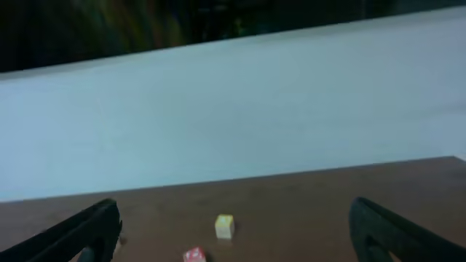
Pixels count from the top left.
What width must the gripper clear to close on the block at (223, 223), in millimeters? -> roughly 35 millimeters
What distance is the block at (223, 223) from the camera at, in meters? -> 0.451 meters.
